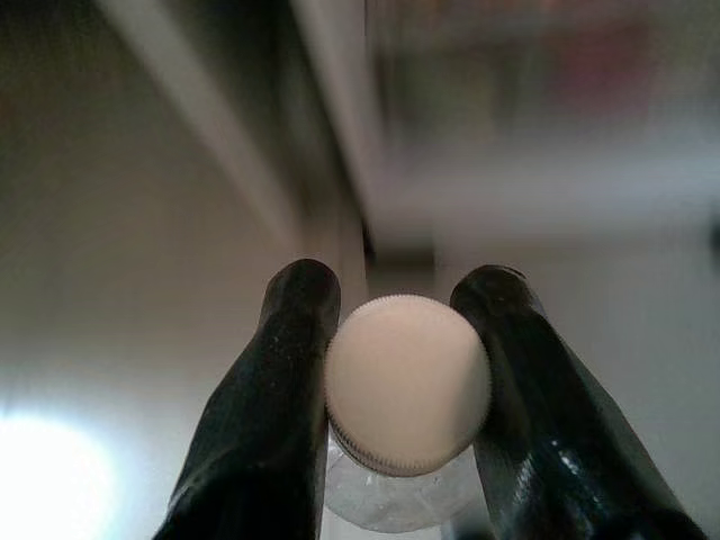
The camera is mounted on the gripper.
the spot at pixel (47,307) distance from lens (centimetres): 81.8
the pale ribbed cap at (407,381) z-depth (centimetres): 7.2
the spot at pixel (178,348) depth from viewpoint (centimetres): 76.7
